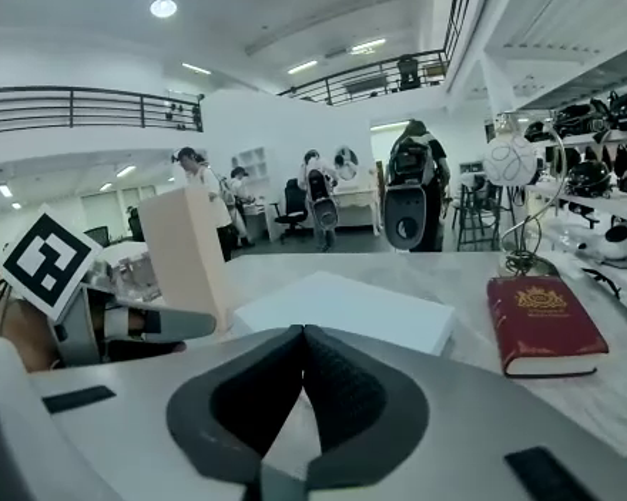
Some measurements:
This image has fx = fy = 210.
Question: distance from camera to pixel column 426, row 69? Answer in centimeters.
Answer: I'd estimate 359 cm.

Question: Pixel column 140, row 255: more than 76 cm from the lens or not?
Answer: Yes.

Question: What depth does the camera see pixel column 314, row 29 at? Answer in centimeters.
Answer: Pixel column 314, row 29 sits about 457 cm away.

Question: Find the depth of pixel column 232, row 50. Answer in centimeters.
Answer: Pixel column 232, row 50 sits about 506 cm away.

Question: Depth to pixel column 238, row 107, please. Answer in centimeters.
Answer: It's roughly 384 cm from the lens.

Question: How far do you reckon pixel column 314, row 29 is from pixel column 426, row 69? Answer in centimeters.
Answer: Close to 385 cm.

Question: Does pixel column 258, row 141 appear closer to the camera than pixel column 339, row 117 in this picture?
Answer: No.

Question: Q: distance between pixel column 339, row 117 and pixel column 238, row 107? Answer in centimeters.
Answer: Somewhere around 228 cm.

